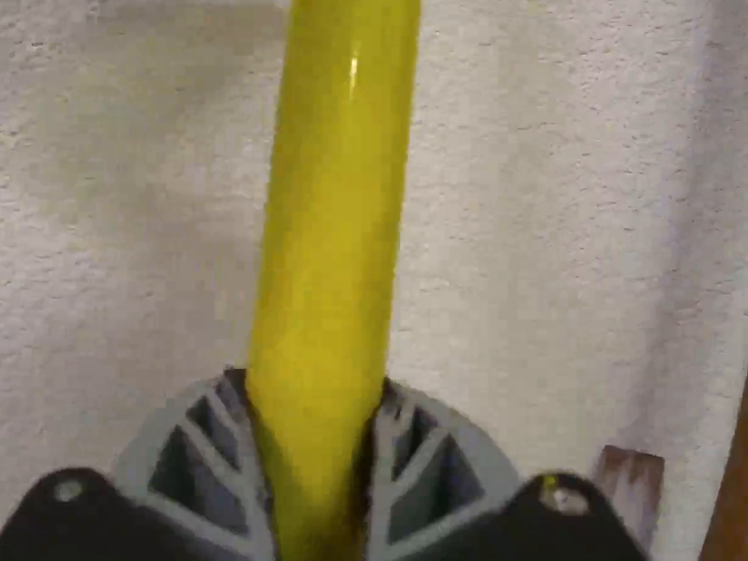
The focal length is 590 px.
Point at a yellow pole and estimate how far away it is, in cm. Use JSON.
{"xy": [341, 143], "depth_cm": 10.5}
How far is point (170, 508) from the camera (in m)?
0.08
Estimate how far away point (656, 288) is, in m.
0.22
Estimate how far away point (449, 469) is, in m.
0.09
